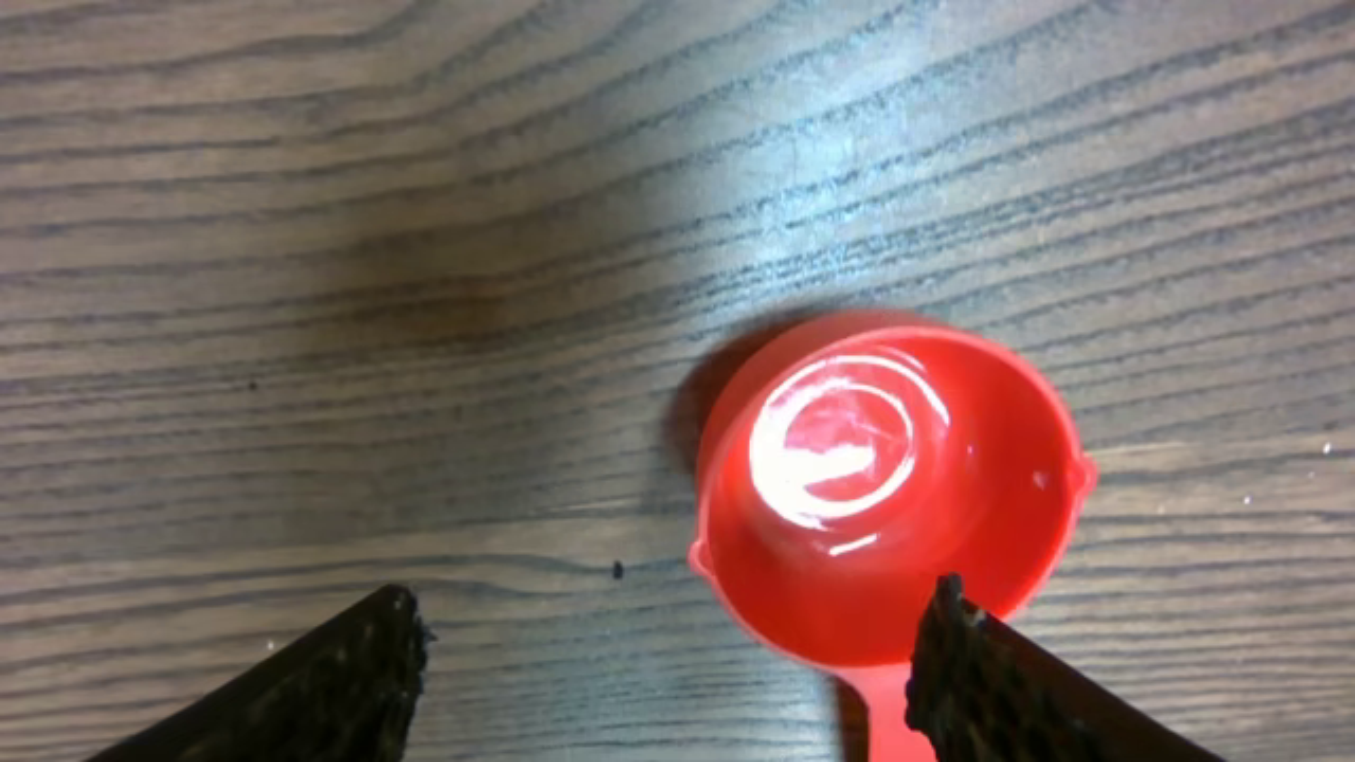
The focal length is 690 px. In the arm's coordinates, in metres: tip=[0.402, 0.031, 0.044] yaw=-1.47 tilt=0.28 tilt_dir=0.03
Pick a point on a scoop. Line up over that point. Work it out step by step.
Scoop: pixel (896, 473)
Spot straight below the gripper: (671, 502)
Gap right in the image ~ 0.045 m
Gap up in the image ~ 0.008 m
Image right, in the arm's axes = (cos(yaw), sin(yaw)) = (cos(-1.47), sin(-1.47)) = (0.101, -0.995)
Image up, in the arm's axes = (-sin(yaw), cos(yaw)) = (0.995, 0.101)
Move = gap right * image right + gap up * image up = 0.045 * (0.101, -0.995) + 0.008 * (0.995, 0.101) = (0.013, -0.044) m
Goal = tip + move = (0.402, 0.031) + (0.013, -0.044) = (0.415, -0.013) m
Distance to move = sqrt(0.013**2 + (-0.044)**2) = 0.046 m
Lined up already (within 0.02 m)? 0.046 >= 0.02, so no
